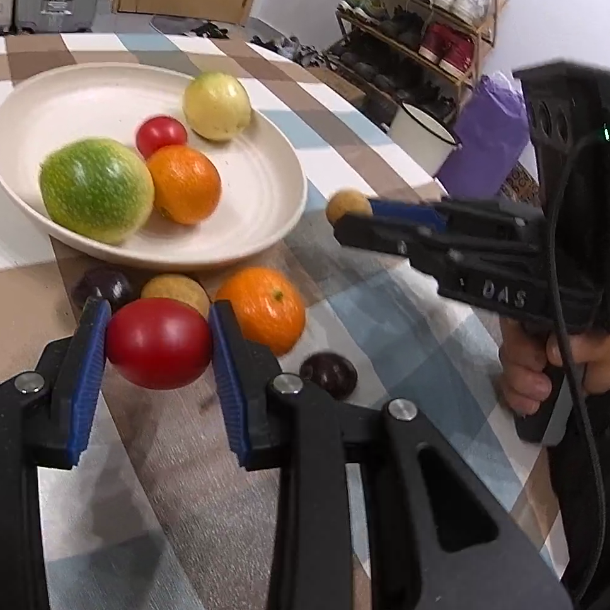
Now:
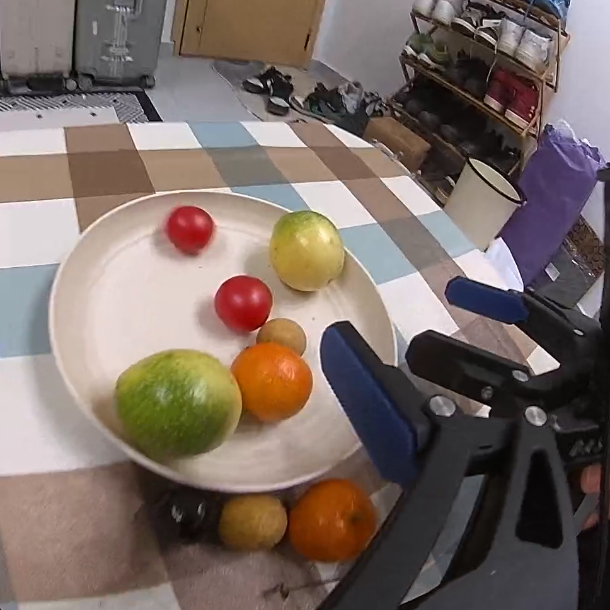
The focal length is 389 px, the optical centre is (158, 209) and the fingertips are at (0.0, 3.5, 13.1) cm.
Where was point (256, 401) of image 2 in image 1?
[169, 193]
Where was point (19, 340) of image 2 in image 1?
out of view
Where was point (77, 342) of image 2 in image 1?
[12, 166]
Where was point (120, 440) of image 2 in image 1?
[45, 217]
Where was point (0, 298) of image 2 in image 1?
out of view
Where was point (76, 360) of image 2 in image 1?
[11, 177]
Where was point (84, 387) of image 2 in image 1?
[17, 191]
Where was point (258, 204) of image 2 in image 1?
[175, 78]
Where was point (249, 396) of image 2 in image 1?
[162, 189]
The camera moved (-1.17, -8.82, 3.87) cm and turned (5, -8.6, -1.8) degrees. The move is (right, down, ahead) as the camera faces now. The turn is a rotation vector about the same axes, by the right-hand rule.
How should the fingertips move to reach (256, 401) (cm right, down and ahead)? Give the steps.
Same point in image 1: (169, 193)
Lens distortion: too large to triangulate
Depth by eye ≈ 17.9 cm
Right of the camera ≈ 5.1 cm
Down from the camera ≈ 10.0 cm
From the fingertips = (right, down, depth) - fingertips = (5.1, 10.0, 17.9) - (0.0, 3.5, 13.1) = (5.1, 6.5, 4.8) cm
Between the fingers? no
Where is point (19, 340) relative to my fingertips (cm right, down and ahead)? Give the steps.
Same point in image 1: out of view, so can't triangulate
Depth by eye ≈ 22.3 cm
Right of the camera ≈ -8.7 cm
Down from the camera ≈ 8.3 cm
From the fingertips = (right, down, depth) - fingertips = (-8.7, 8.3, 22.3) - (0.0, 3.5, 13.1) = (-8.7, 4.8, 9.2) cm
Between the fingers? no
